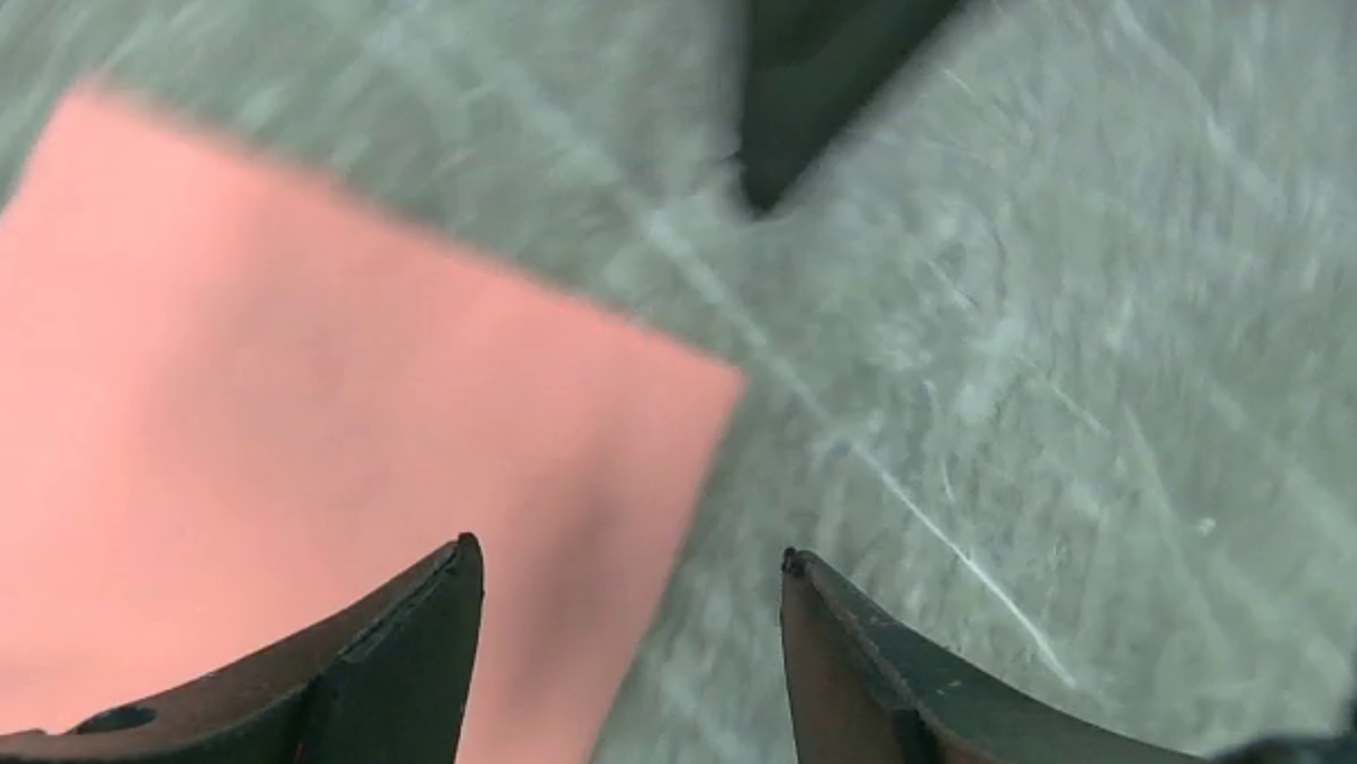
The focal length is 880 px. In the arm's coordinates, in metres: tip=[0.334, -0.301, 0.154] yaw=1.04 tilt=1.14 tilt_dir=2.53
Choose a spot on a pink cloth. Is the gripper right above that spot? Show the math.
Pink cloth: pixel (234, 389)
Where the gripper would land: (568, 623)
Offset right in the picture ≈ -0.110 m
Offset up in the picture ≈ 0.071 m
Picture right, in the arm's axes = (cos(yaw), sin(yaw)) = (cos(1.04), sin(1.04)) = (0.506, 0.862)
Picture up, in the arm's axes = (-sin(yaw), cos(yaw)) = (-0.862, 0.506)
Move = offset right × picture right + offset up × picture up = -0.110 × (0.506, 0.862) + 0.071 × (-0.862, 0.506) = (-0.117, -0.059) m
Target = tip + move = (0.334, -0.301) + (-0.117, -0.059) = (0.217, -0.360) m
Length of the move = √((-0.117)² + (-0.059)²) = 0.131 m
Lined up (within 0.02 m)? 0.131 ≥ 0.02, so no
